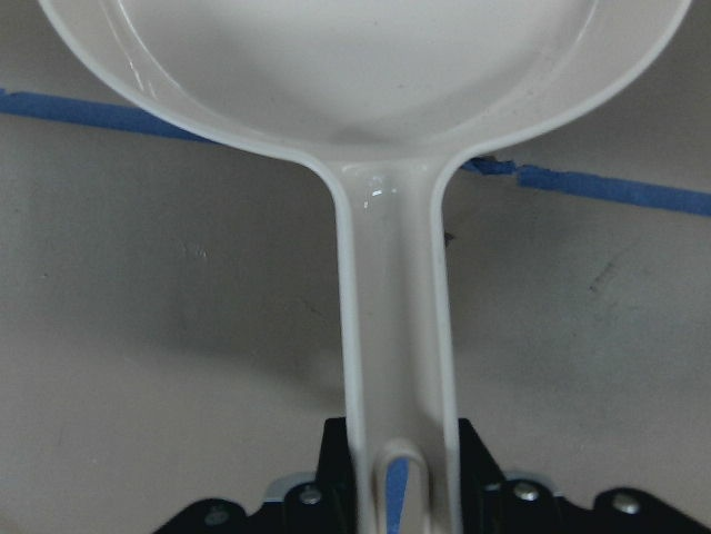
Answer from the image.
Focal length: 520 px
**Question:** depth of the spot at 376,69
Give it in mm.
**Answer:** Around 205 millimetres

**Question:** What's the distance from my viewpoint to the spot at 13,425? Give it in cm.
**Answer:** Around 22.8 centimetres

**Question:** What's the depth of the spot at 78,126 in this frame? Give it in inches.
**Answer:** Around 8.4 inches

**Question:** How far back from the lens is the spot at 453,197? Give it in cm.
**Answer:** Around 22.1 centimetres

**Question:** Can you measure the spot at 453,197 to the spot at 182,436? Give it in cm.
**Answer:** Around 16.0 centimetres

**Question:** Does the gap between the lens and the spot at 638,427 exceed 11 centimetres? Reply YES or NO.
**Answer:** YES

